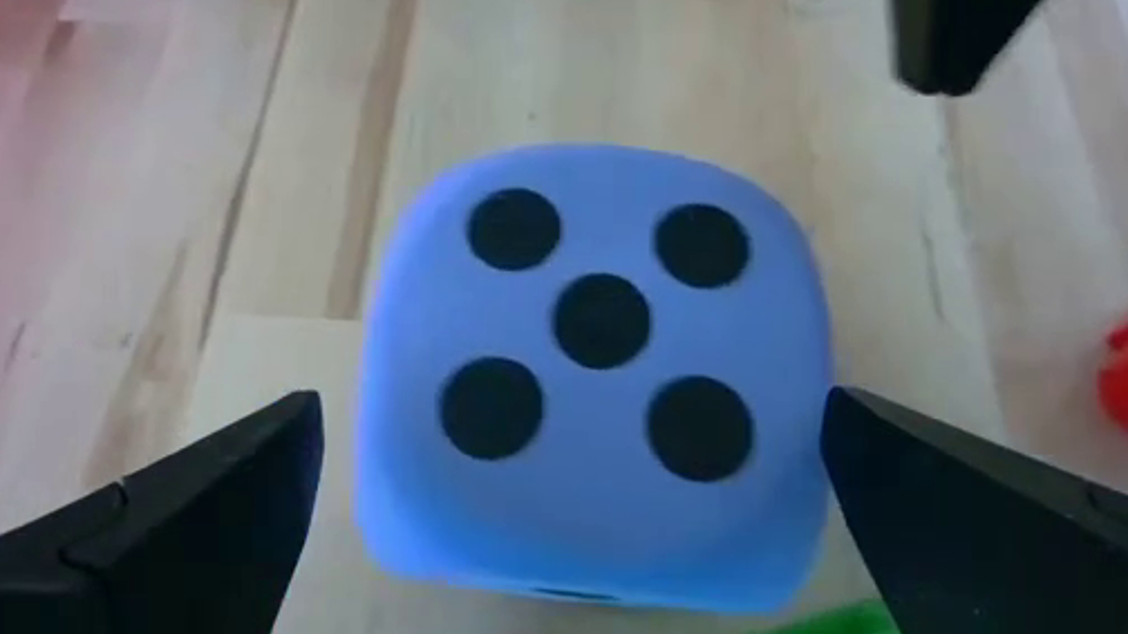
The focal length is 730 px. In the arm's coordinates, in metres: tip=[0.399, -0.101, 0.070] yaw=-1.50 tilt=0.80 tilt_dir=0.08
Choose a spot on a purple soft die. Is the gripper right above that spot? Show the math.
Purple soft die: pixel (567, 478)
Spot straight below the gripper: (577, 425)
Offset right in the image ≈ -0.002 m
Offset up in the image ≈ -0.008 m
Image right, in the arm's axes = (cos(yaw), sin(yaw)) = (cos(-1.50), sin(-1.50)) = (0.071, -0.997)
Image up, in the arm's axes = (-sin(yaw), cos(yaw)) = (0.997, 0.071)
Move = offset right × image right + offset up × image up = -0.002 × (0.071, -0.997) + (-0.008) × (0.997, 0.071) = (-0.008, 0.001) m
Goal = tip + move = (0.399, -0.101) + (-0.008, 0.001) = (0.391, -0.100) m
Distance to move = √((-0.008)² + 0.001²) = 0.008 m
Lined up (within 0.02 m)? 0.008 < 0.02, so yes
